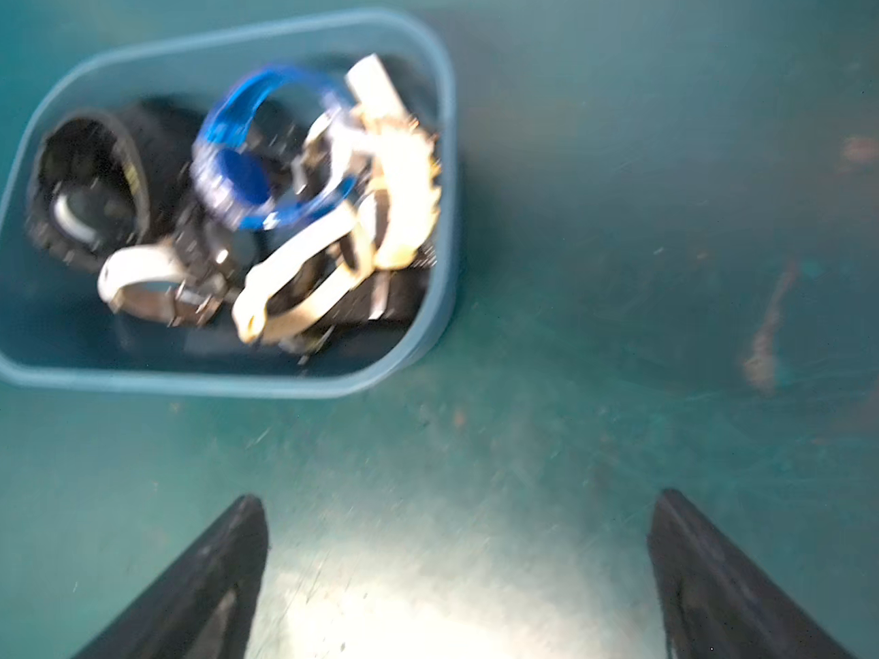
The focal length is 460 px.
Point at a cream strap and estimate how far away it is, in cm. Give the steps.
Pixel: (272, 274)
Edge pixels: (238, 331), (365, 231)
Size in pixels = √((365 - 238)² + (331 - 231)²) = 162 px
True size ≈ 7.6 cm
Depth = focal length · true size / size in pixels = 460 · 7.6 / 162 = 21.6 cm
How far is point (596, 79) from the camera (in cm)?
25.3
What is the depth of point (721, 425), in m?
0.199
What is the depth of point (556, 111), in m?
0.253
